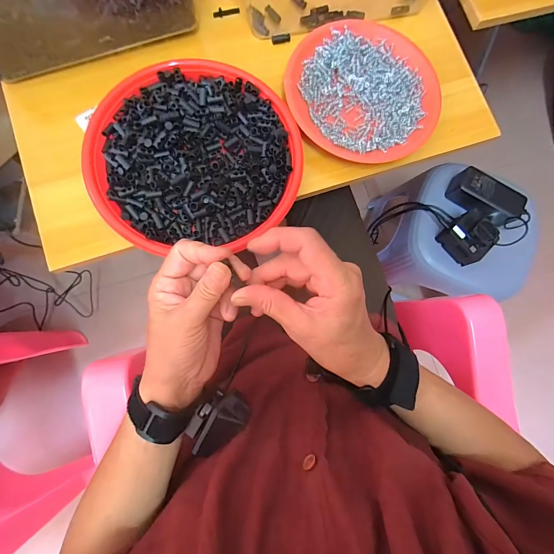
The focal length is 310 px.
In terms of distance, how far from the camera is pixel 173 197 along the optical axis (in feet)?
1.134

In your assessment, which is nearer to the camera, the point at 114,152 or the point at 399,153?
the point at 114,152

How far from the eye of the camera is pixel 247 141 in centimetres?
36.4

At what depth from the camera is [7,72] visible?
355 mm

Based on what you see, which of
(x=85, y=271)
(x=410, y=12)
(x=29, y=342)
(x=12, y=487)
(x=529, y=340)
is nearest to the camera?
(x=410, y=12)

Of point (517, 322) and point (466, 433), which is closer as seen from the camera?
point (466, 433)

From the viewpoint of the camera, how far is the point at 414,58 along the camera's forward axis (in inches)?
15.82

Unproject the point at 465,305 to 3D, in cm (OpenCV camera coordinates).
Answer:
(25.3, 3.9, 41.4)

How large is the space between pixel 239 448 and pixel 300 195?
0.298m

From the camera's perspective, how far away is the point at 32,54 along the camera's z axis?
34.7 centimetres

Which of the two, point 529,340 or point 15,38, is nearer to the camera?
point 15,38

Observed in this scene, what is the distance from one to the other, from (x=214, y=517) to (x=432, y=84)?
512 mm

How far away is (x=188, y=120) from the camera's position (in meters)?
0.353

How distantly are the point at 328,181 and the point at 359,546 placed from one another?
1.191 feet

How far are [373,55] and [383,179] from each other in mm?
547

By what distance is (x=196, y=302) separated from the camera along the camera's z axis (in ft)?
0.744

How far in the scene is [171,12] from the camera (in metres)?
0.366

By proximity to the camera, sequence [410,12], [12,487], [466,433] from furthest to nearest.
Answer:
[12,487] > [410,12] > [466,433]

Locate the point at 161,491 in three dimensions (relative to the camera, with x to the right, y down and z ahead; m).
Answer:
(-0.101, 0.188, 0.270)

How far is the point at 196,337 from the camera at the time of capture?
23.3cm

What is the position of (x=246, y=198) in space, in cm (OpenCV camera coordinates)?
(-3.5, -9.0, 35.2)

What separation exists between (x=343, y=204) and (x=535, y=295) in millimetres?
1140

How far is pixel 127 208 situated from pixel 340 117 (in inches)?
11.17
